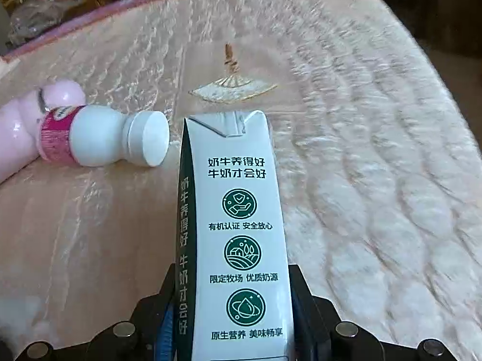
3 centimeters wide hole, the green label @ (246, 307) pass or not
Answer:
Yes.
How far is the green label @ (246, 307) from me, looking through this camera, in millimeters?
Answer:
81
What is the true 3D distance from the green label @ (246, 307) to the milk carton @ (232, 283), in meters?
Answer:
0.008
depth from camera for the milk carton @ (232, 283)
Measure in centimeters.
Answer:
8.4
